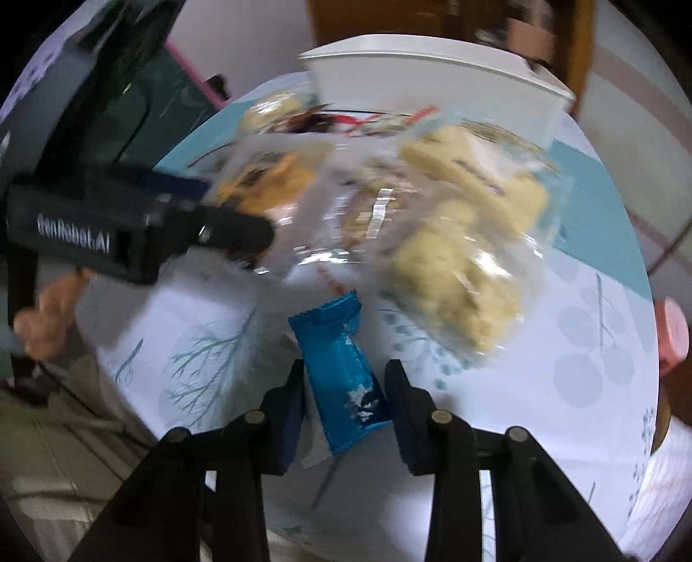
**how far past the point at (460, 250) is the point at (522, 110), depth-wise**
5.8cm

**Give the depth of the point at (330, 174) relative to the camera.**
13.5cm

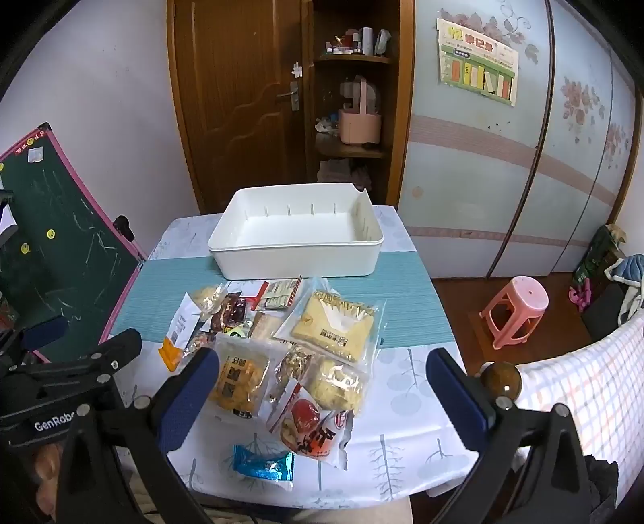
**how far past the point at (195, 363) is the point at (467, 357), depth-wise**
91.7cm

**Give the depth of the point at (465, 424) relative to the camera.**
6.7cm

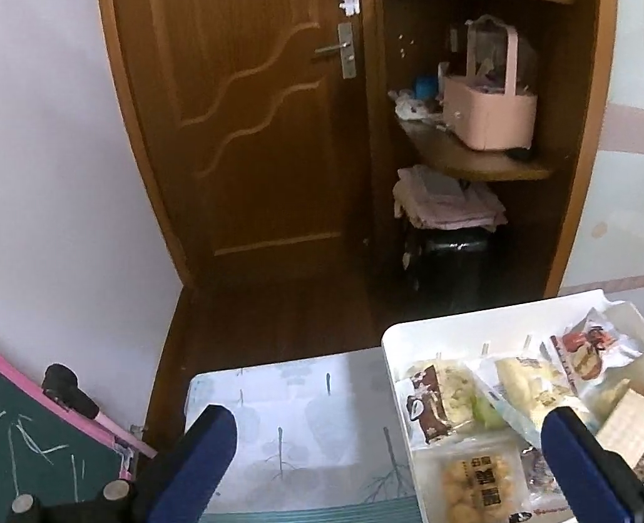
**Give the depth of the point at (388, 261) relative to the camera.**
152.7cm

